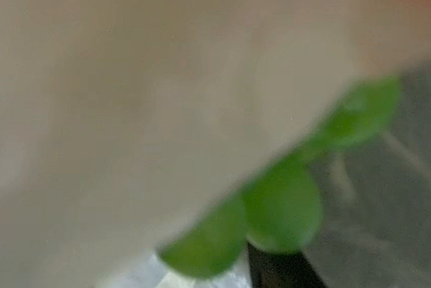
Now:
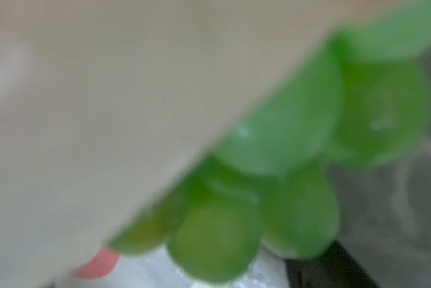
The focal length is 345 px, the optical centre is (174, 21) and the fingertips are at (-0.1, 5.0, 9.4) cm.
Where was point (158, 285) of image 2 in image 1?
[132, 276]
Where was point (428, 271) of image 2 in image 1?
[387, 260]
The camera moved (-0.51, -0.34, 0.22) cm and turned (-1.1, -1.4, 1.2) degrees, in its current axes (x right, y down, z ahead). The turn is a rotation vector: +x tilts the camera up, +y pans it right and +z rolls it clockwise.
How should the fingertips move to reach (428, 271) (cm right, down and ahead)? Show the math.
In image 1: (387, 260)
Lens distortion: small
Corrected for the turn = (387, 260) rotated by (1.1, 1.4, -1.2) degrees = (401, 249)
Disparity in x = 401 - 428 = -27 px
Pixels from centre = 401 - 174 = 227 px
Depth = (focal length · move right - pixels from centre · move ahead) / disparity = (345 · (-0.51) - 227 · 0.22) / (-27) = (-175.95 - 49.94) / (-27) = -225.89 / (-27) = 8.4 cm
Right of the camera ≈ 6.2 cm
Down from the camera ≈ 5.7 cm
From the fingertips = (right, down, depth) - fingertips = (6.2, 5.7, 8.4) - (-0.1, 5.0, 9.4) = (6.3, 0.7, -1.0) cm
Between the fingers? no
